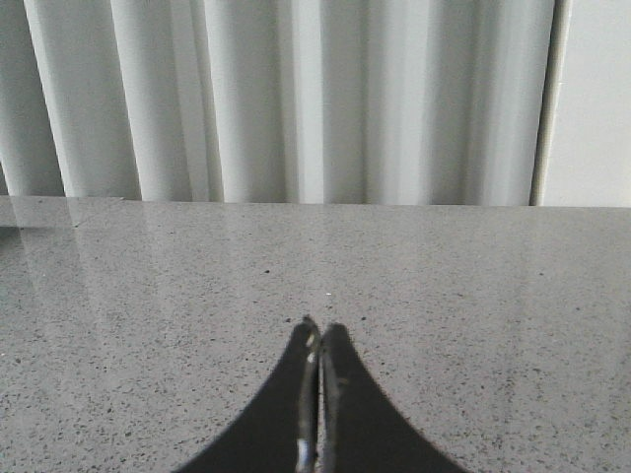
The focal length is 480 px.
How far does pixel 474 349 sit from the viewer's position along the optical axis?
344mm

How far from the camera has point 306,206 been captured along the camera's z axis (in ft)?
2.174

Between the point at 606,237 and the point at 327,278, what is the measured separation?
1.023ft

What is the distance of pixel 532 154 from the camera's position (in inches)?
24.10

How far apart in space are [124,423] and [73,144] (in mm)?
542

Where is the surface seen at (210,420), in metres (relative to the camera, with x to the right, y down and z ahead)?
(-0.064, 0.115, 0.288)

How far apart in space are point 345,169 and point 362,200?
5.3 cm

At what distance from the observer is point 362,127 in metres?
0.646

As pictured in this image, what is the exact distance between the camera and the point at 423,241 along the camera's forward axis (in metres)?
0.529

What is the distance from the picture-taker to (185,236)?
0.567m

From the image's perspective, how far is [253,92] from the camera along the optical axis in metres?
0.646

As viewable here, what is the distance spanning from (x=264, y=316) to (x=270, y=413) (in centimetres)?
32.2

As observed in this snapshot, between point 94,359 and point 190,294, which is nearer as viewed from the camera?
point 94,359

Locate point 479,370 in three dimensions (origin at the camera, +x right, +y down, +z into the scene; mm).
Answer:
(107, 96, 323)

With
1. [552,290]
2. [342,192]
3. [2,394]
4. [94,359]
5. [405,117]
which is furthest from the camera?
[342,192]

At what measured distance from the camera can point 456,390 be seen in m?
0.305

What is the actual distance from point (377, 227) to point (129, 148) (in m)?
0.402

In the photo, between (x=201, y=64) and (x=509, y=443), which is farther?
(x=201, y=64)

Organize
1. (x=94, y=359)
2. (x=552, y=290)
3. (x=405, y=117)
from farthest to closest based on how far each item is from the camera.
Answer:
(x=405, y=117) → (x=552, y=290) → (x=94, y=359)

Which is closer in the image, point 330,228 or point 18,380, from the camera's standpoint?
point 18,380

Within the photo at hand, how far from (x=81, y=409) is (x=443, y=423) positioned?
21.9 centimetres

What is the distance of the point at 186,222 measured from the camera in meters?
0.615

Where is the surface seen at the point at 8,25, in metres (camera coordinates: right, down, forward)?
(-0.437, -0.282, 0.682)
